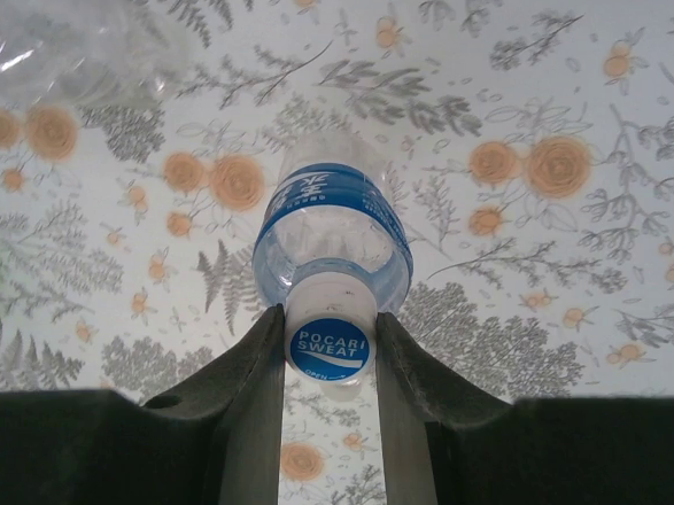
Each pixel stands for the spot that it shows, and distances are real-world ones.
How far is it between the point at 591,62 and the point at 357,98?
143mm

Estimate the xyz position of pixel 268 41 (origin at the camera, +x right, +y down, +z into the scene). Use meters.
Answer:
(-0.045, -0.138, 0.296)

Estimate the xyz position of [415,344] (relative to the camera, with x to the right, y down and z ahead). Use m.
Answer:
(0.018, 0.022, 0.107)

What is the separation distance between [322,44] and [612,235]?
0.228 m

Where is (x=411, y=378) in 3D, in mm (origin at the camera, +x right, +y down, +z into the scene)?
(15, 25, 88)

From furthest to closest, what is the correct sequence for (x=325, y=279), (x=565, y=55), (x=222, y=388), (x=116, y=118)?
(x=116, y=118) > (x=565, y=55) > (x=325, y=279) > (x=222, y=388)

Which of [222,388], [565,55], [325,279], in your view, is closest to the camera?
[222,388]

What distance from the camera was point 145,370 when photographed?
37.9cm

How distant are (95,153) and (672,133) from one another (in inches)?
15.33

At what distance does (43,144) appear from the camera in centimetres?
33.9

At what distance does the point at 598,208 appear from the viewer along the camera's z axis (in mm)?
292

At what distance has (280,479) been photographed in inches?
3.96

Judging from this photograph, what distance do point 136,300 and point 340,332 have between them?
282mm

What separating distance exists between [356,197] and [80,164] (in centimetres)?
26.7

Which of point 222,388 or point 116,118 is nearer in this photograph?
point 222,388

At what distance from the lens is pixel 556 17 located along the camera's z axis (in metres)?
0.268

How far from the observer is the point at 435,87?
288mm

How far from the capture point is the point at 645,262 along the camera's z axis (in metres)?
0.297

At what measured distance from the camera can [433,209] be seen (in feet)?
1.012

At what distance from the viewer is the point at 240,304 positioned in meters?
0.349

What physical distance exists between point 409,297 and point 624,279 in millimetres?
145

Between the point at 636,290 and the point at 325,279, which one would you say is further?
the point at 636,290
